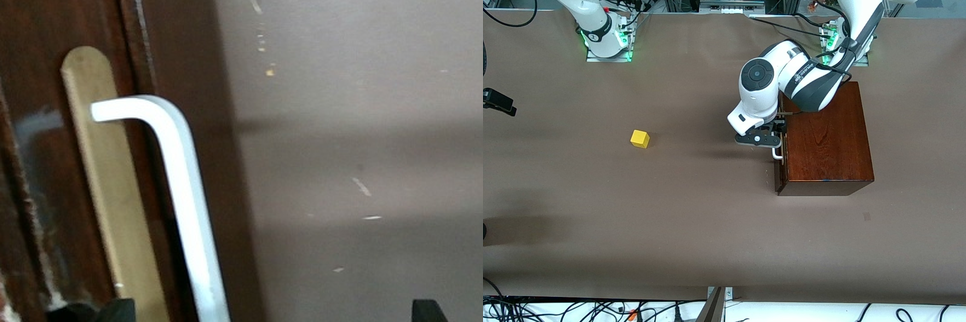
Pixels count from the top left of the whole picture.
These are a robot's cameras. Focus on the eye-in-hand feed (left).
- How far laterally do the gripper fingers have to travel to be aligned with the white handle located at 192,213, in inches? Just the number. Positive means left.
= 1.2
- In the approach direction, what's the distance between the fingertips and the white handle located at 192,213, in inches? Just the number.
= 0.5
